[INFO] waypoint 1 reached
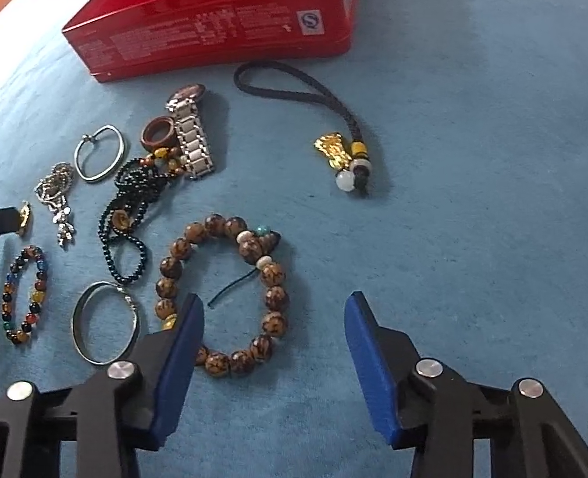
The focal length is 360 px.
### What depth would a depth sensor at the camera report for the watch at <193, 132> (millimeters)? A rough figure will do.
209 millimetres.

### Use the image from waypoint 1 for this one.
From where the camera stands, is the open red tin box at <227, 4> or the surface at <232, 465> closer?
The surface at <232, 465>.

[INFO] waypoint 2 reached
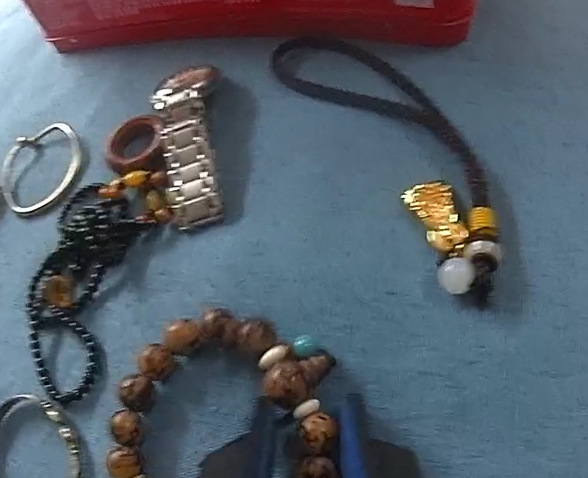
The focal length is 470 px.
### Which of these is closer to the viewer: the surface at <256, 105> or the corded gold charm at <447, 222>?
The corded gold charm at <447, 222>.

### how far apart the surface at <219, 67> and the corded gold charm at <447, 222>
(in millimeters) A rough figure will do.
127 millimetres.

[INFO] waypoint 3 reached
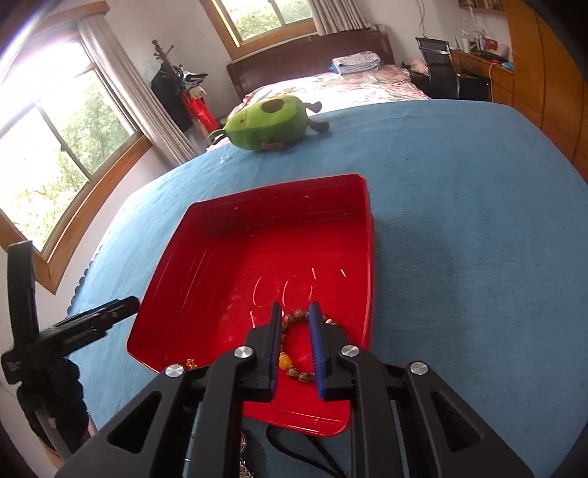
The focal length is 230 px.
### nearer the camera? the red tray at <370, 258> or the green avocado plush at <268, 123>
The red tray.

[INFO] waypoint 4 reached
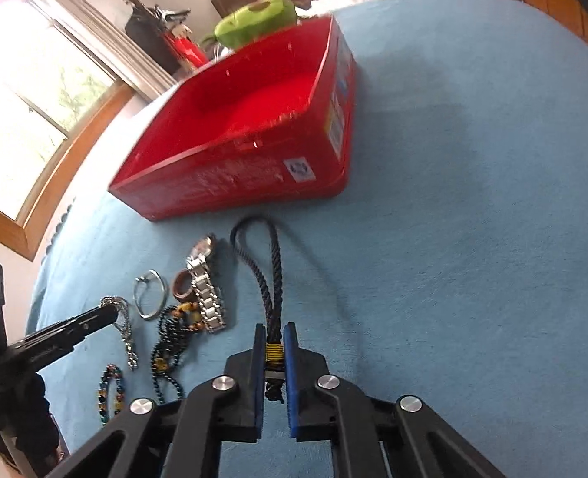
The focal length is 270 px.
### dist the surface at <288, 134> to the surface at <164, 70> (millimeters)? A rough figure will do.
2312 millimetres.

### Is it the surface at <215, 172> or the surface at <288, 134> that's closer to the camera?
The surface at <288, 134>.

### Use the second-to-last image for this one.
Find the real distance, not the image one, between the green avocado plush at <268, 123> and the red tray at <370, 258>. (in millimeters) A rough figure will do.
366 millimetres.

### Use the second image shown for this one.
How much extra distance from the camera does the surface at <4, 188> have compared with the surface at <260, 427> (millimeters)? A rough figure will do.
103 millimetres.

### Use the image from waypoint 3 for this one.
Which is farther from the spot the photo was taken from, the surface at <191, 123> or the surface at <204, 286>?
The surface at <191, 123>.

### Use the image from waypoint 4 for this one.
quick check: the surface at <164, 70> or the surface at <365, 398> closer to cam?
The surface at <365, 398>.

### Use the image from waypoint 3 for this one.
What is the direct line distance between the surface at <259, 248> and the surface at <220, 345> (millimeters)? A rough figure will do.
136 millimetres.

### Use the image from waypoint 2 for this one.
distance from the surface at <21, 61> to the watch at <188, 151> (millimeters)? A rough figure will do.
204 millimetres.

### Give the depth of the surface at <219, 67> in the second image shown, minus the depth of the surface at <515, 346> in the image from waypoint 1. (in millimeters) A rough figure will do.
70 millimetres.

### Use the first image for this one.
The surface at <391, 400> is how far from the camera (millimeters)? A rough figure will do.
68 millimetres.

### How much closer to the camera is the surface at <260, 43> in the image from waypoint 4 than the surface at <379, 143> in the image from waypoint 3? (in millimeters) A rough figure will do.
65 millimetres.

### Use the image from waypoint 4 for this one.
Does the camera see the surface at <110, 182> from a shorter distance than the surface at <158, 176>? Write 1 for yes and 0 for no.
0

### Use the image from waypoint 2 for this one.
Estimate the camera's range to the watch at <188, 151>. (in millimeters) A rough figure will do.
166 millimetres.

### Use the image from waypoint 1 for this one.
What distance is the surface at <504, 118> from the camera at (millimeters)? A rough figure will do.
178 millimetres.

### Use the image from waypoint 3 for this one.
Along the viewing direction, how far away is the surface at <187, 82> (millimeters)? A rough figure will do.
1527 millimetres.

